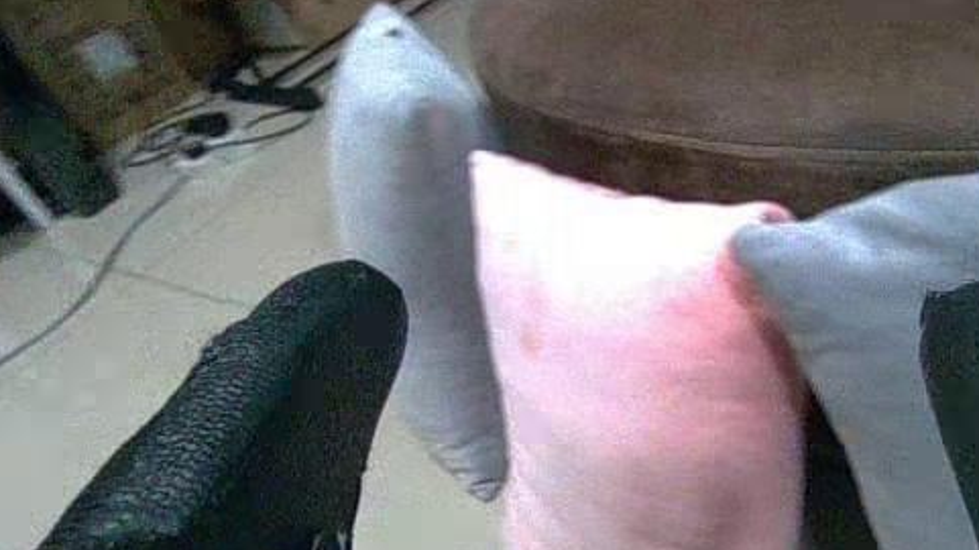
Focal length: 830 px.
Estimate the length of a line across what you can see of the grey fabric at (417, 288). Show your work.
True size ≈ 38.7 cm
Endpoints: (410, 22), (421, 440)
Size in the image = √((421 − 410)² + (440 − 22)²) = 418 px
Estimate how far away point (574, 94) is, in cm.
54.2
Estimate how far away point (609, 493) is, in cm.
48.6
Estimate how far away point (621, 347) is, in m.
0.44
